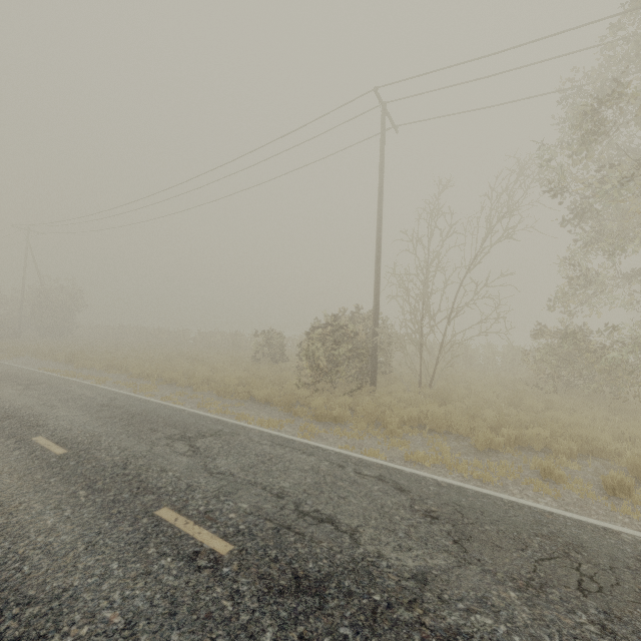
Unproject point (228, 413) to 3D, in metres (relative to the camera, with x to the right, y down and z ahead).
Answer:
(-2.92, 2.95, 10.20)

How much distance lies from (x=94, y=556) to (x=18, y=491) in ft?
8.55

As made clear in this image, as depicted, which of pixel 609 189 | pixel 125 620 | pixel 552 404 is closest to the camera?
pixel 125 620

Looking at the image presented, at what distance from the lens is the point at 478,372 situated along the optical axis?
55.4 ft

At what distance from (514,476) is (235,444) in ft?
19.4

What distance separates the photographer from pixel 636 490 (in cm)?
595

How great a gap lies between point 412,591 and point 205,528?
8.94 feet

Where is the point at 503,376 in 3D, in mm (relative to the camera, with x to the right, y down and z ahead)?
(8769, 2667, 15375)

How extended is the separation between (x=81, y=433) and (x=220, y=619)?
22.1 feet

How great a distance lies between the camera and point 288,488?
548cm

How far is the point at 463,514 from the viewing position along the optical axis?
4.89 m

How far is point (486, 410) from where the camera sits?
10195 mm

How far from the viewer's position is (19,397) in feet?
35.9

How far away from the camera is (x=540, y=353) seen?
12.9 m

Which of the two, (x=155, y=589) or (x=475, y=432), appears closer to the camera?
(x=155, y=589)

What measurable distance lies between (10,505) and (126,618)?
334cm

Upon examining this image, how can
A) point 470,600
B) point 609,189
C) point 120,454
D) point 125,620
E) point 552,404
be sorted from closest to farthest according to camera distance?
point 125,620
point 470,600
point 120,454
point 609,189
point 552,404

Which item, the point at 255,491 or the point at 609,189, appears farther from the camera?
the point at 609,189

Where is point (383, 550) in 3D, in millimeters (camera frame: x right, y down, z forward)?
(790, 2902, 4047)

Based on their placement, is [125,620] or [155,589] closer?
[125,620]

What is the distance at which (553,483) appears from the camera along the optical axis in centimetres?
629

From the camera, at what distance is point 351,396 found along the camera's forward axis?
1282 cm
